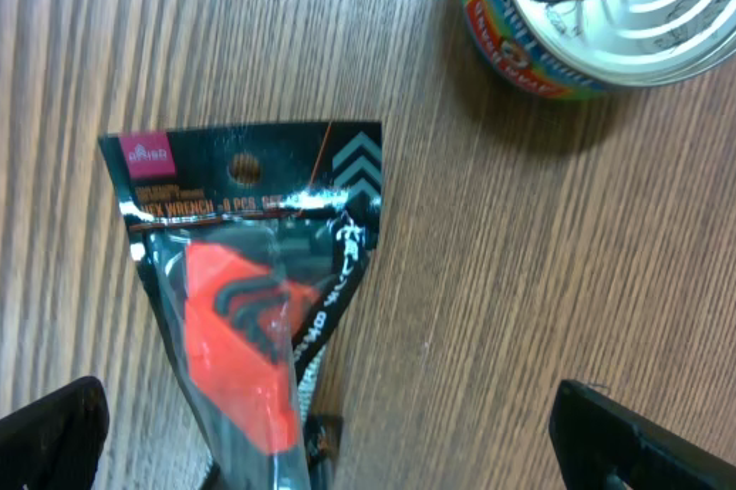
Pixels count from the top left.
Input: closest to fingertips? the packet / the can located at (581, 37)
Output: The packet.
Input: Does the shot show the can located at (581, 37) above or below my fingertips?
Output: Above.
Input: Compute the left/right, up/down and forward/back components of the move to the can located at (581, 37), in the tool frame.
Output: 0.062 m to the right; 0.068 m up; 0.052 m forward.
